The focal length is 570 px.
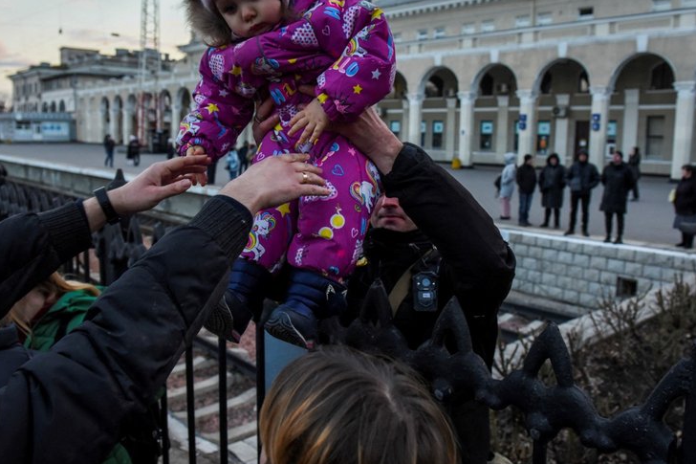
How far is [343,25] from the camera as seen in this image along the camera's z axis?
1.77 meters

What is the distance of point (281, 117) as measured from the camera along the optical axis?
6.40 feet

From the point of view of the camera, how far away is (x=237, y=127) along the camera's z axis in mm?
2128

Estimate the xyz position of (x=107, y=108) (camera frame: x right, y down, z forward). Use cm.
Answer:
(-2524, -1296, 5870)

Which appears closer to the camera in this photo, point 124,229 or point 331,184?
point 331,184

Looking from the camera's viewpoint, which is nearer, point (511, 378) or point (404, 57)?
point (511, 378)

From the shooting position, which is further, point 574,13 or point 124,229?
point 574,13

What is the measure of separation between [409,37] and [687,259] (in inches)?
1304

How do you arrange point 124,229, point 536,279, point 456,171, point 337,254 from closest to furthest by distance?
point 337,254
point 124,229
point 536,279
point 456,171

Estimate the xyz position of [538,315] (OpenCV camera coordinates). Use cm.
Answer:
(353, 153, 1067)

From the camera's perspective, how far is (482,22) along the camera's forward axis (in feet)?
118

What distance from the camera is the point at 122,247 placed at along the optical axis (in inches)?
130

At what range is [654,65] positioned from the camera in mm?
29205

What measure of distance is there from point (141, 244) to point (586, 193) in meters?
11.5

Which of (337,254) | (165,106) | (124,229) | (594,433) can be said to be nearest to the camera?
(594,433)

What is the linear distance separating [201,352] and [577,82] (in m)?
30.8

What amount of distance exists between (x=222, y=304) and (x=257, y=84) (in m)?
0.78

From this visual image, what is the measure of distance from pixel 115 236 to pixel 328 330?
6.98 ft

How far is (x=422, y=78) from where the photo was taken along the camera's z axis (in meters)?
33.0

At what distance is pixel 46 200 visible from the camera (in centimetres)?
574

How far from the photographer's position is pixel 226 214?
1.38 meters

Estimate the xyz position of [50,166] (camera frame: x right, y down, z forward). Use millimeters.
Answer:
(-10475, -2294, 19752)

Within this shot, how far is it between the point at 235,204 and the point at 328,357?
0.46 m
